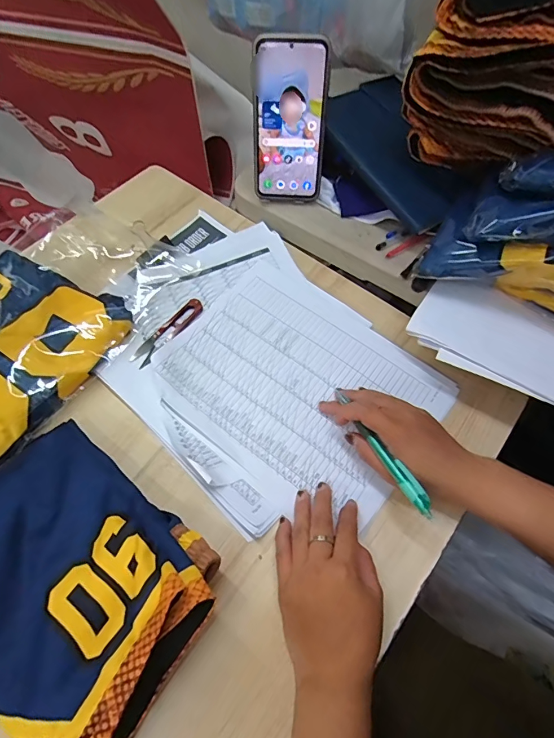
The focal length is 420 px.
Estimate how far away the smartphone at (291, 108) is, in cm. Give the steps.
Opposite edges: (291, 35), (291, 201)
Real size across the view ≈ 19.3 cm
Size in the image = 201 - 35 = 166 px
Depth = focal length * real size / size in the image = 420 * 19.3 / 166 = 48.8 cm
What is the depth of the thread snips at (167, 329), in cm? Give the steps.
Opposite edges: (133, 361), (199, 300)
Real size across the view ≈ 10.3 cm
Size in the image = sqrt((199 - 133)^2 + (361 - 300)^2) = 90 px
Depth = focal length * real size / size in the image = 420 * 10.3 / 90 = 48.1 cm
